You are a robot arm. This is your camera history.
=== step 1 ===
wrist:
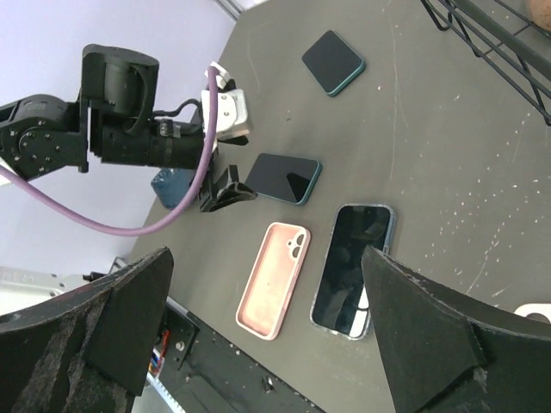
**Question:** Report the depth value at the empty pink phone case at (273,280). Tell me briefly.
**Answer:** 0.462 metres.

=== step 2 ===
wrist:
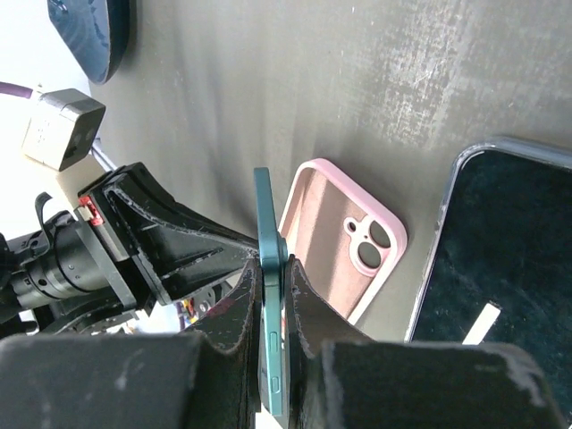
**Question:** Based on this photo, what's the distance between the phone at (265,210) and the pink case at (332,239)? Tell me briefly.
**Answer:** 0.082 metres

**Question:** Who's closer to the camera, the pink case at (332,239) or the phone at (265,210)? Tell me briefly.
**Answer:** The closer one is the phone.

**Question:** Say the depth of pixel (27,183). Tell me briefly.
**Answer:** About 0.570 metres.

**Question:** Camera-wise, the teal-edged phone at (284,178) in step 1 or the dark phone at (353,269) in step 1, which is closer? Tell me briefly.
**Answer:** That's the dark phone.

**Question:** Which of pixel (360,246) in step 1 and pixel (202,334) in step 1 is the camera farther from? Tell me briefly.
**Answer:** Pixel (202,334) in step 1.

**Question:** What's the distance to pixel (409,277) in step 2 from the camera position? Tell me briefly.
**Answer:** Estimated at 0.182 metres.

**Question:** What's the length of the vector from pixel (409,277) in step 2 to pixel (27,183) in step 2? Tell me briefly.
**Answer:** About 0.631 metres, straight-line.

